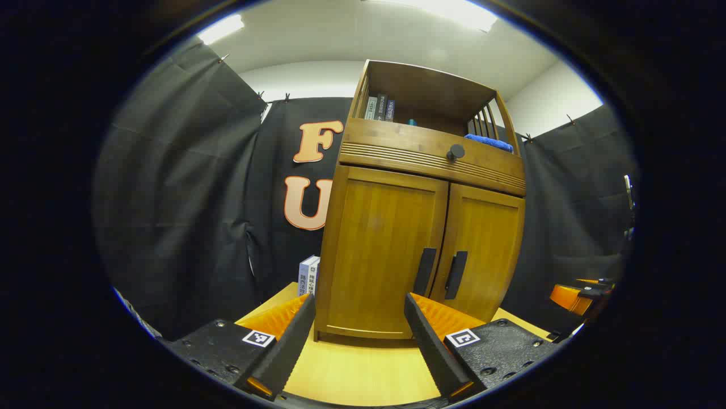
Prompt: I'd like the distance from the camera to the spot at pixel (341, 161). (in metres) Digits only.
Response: 0.414

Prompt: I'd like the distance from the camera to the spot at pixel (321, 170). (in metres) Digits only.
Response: 0.971

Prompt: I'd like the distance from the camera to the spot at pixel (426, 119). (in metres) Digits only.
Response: 0.782

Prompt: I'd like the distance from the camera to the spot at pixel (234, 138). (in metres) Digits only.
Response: 0.772

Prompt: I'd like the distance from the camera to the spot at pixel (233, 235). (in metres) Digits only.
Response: 0.823

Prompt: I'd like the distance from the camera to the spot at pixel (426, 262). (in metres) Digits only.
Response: 0.361

